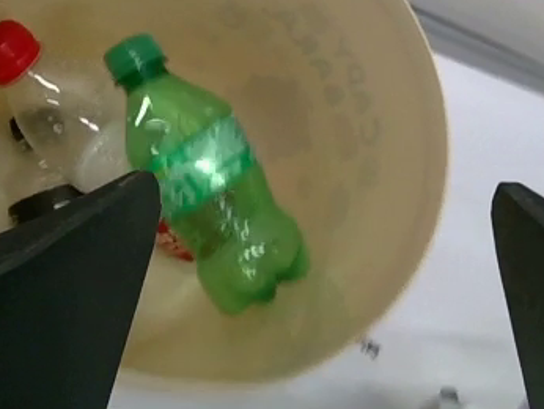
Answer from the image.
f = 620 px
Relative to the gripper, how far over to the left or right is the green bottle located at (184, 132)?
I'd say 0.075 m to the left.
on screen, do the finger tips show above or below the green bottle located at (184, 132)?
In the image, the finger tips are below the green bottle located at (184, 132).
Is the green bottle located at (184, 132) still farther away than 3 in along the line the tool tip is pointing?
Yes
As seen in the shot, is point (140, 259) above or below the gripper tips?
In the shot, point (140, 259) is below the gripper tips.
